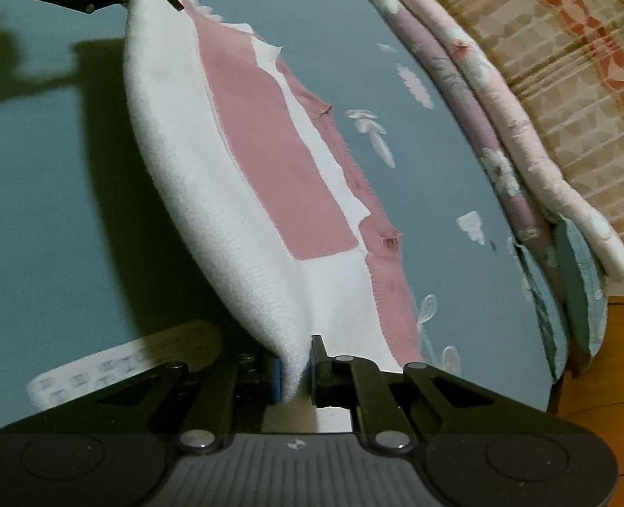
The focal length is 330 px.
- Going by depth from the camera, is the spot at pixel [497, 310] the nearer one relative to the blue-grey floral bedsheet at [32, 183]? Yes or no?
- no
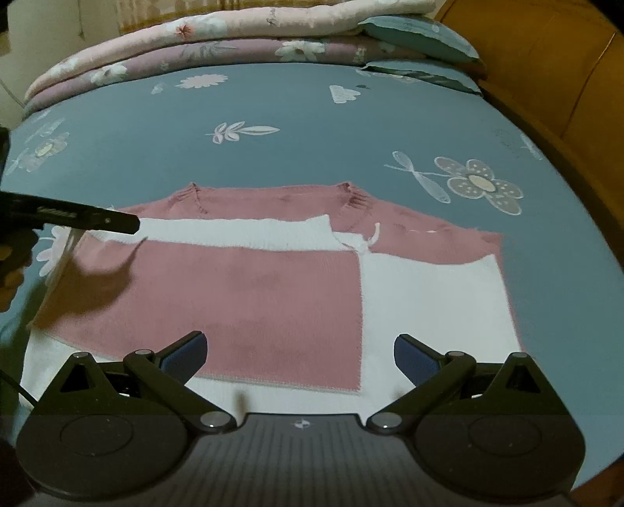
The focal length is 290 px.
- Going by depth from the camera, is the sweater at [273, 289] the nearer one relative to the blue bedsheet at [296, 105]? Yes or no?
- yes
